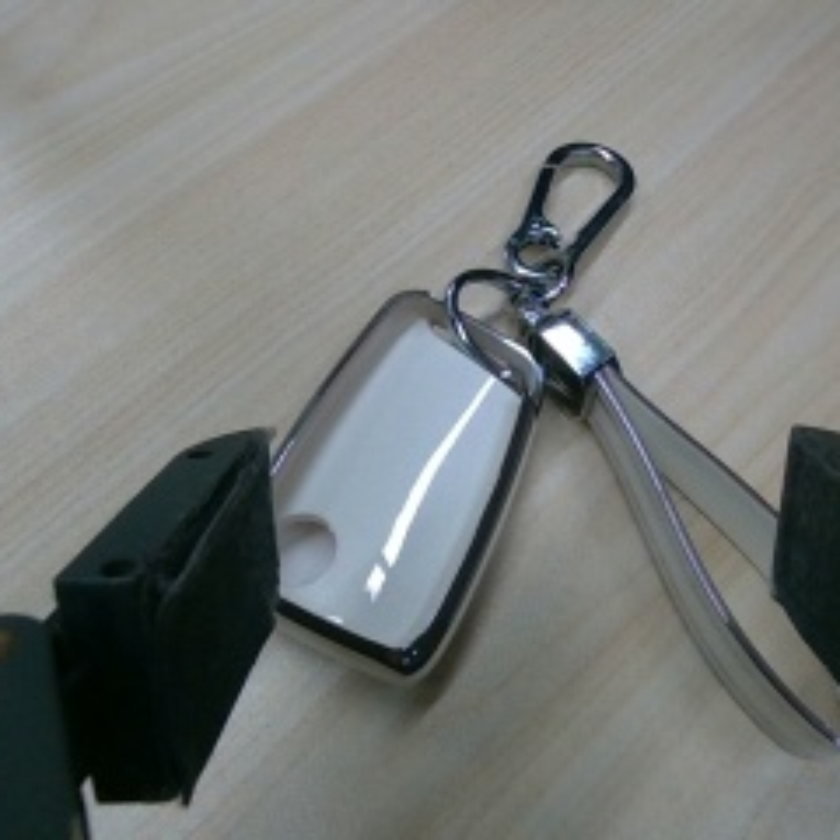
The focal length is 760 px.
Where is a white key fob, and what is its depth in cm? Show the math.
Position in the image: (400, 456)
Endpoints: (320, 639), (469, 318)
Apparent span = √((469 − 320)² + (639 − 318)²) = 354 px
True span ≈ 6.6 cm
Distance from the camera = focal length × true span / apparent span = 760 × 6.6 / 354 = 14.2 cm
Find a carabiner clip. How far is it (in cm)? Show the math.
Position in the image: (537, 257)
Endpoints: (532, 197), (596, 241)
Apparent span = √((596 − 532)² + (241 − 197)²) = 78 px
True span ≈ 1.8 cm
Distance from the camera = focal length × true span / apparent span = 760 × 1.8 / 78 = 17.5 cm
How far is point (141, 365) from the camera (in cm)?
15.5
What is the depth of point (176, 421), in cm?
14.9
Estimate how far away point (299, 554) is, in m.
0.129
